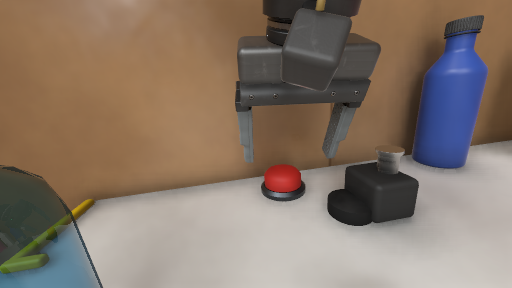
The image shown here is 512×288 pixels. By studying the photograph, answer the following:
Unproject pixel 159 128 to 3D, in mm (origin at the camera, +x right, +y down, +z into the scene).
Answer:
(-141, -23, 274)

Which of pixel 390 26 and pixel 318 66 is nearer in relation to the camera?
pixel 318 66

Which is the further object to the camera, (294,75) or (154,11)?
(154,11)

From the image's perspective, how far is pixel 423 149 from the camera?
303mm

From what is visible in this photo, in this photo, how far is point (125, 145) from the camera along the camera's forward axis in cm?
27.4

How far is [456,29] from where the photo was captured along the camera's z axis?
10.06 inches

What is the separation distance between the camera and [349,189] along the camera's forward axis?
0.736 ft

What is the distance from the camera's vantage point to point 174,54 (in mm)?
252

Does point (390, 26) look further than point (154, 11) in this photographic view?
Yes

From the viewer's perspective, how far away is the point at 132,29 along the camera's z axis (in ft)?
0.780

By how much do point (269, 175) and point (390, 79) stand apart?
0.256 meters

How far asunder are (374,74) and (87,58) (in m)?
0.409

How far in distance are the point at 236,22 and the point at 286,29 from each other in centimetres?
15.7

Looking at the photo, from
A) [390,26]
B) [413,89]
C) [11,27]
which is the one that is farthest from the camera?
[413,89]

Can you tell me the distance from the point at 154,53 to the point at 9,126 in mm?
211

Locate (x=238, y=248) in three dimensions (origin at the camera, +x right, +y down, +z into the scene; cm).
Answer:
(-1.7, 9.9, 17.8)

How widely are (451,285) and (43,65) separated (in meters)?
0.458

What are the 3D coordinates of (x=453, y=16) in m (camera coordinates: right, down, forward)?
(0.311, -0.201, 0.296)

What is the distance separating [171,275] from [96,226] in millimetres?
141

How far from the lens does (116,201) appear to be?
11.03 inches

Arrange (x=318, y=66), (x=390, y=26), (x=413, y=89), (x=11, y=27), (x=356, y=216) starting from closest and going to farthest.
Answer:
(x=318, y=66)
(x=356, y=216)
(x=11, y=27)
(x=390, y=26)
(x=413, y=89)

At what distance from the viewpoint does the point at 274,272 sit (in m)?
0.152

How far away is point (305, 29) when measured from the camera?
76 mm
